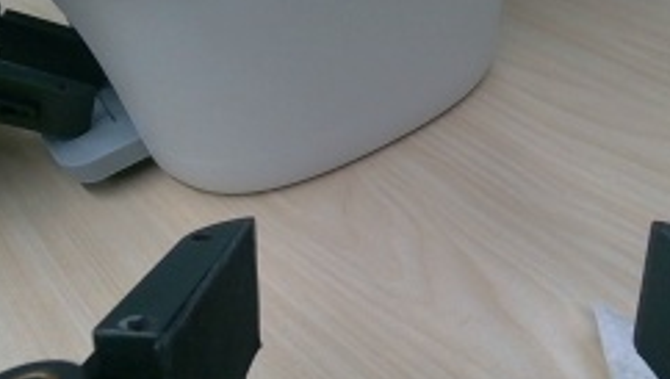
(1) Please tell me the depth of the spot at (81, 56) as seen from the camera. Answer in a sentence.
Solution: The camera is separated from the spot at (81, 56) by 255 millimetres.
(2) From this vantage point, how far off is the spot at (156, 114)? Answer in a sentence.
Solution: Relative to the camera, the spot at (156, 114) sits at a depth of 224 millimetres.
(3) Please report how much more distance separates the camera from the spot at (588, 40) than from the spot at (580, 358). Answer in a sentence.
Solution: The range offset of the spot at (588, 40) beyond the spot at (580, 358) is 123 millimetres.
